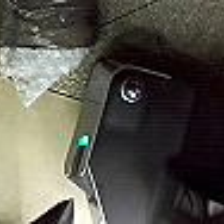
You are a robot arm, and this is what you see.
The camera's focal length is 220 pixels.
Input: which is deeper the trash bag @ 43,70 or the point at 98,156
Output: trash bag @ 43,70
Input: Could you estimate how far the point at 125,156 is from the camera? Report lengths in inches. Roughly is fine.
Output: 20
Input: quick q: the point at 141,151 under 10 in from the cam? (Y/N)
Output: N
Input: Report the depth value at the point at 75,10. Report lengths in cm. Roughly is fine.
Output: 55
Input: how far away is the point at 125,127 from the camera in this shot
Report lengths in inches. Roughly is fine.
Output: 20
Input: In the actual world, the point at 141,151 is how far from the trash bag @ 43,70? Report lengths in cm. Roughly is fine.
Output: 34
